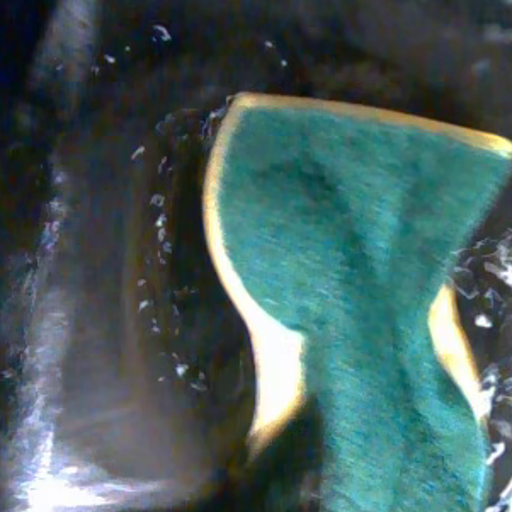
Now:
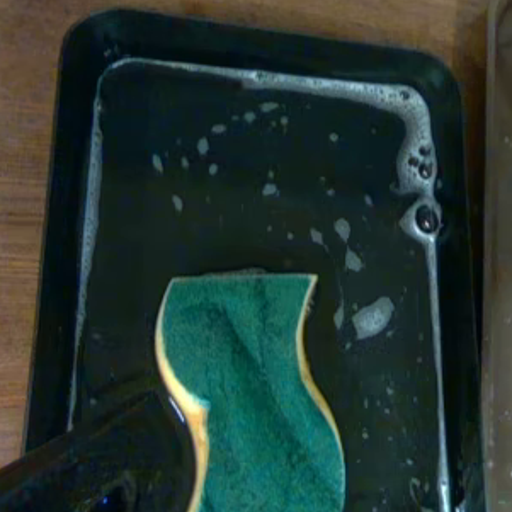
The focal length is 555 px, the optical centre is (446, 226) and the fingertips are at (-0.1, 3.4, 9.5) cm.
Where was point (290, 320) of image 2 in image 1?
[450, 230]
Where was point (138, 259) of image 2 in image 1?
[178, 35]
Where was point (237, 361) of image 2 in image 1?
[349, 280]
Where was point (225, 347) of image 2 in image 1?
[331, 255]
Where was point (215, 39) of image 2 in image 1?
out of view
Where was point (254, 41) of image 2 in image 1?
out of view
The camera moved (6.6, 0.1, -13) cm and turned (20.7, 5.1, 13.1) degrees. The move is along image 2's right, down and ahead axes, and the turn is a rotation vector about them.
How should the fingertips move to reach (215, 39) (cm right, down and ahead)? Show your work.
Same point in image 1: out of view, so can't triangulate
Depth ≈ 28.7 cm
Right of the camera ≈ -12.1 cm
Down from the camera ≈ -9.7 cm
Offset = (right, down, depth) − fingertips = (-12.1, -9.7, 28.7) − (-0.1, 3.4, 9.5) = (-12.0, -13.1, 19.2) cm
Between the fingers? no
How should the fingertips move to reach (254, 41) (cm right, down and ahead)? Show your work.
Same point in image 1: out of view, so can't triangulate
Depth ≈ 29.2 cm
Right of the camera = (x − centre x) × depth ÷ focal length = (254 − 446) × 29.2 ÷ 555 = -10.1 cm
Down from the camera = (y − centre y) × depth ÷ focal length = (41 − 226) × 29.2 ÷ 555 = -9.7 cm
Offset = (right, down, depth) − fingertips = (-10.1, -9.7, 29.2) − (-0.1, 3.4, 9.5) = (-10.0, -13.1, 19.7) cm
Between the fingers? no
